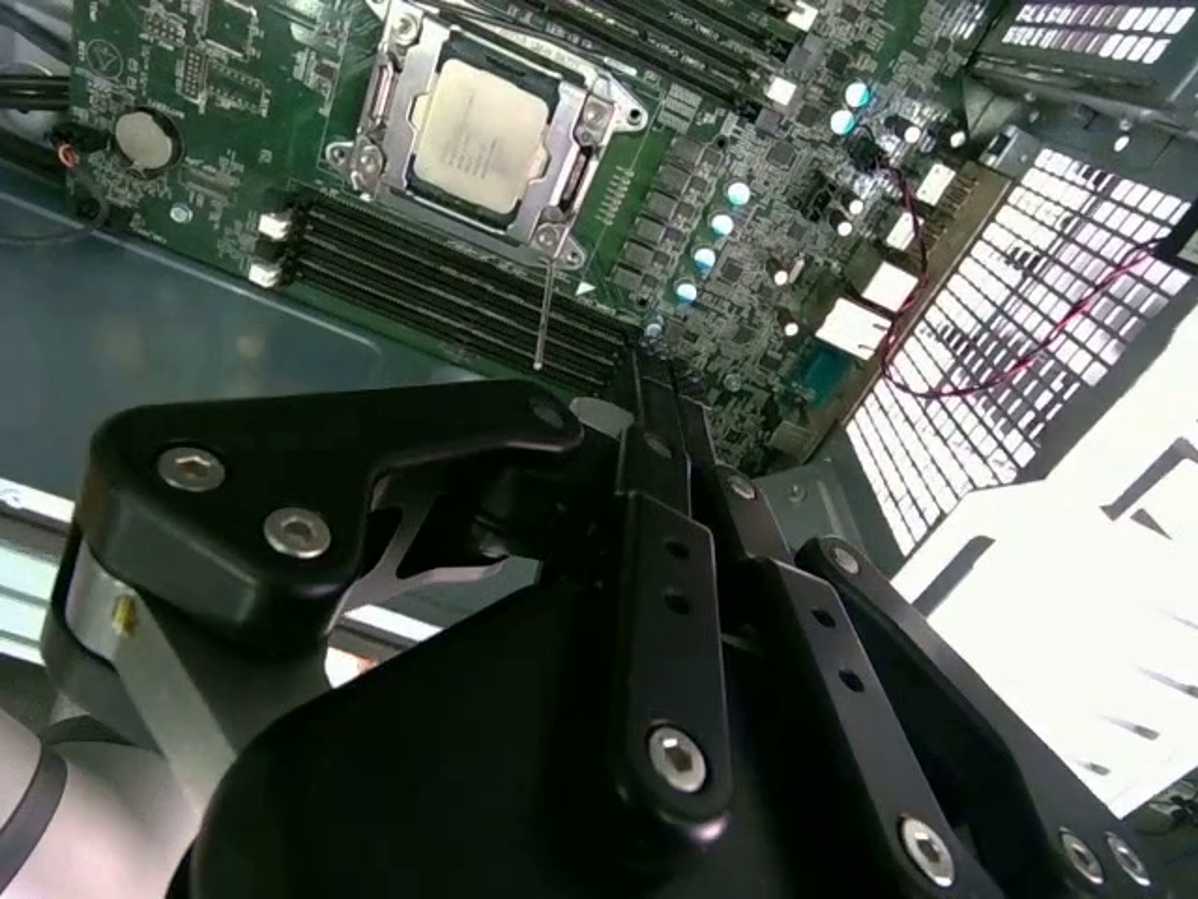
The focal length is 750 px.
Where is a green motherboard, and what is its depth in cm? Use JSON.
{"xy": [285, 148], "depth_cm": 27.1}
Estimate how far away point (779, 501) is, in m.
0.26
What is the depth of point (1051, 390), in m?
0.17
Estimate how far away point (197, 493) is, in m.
0.07
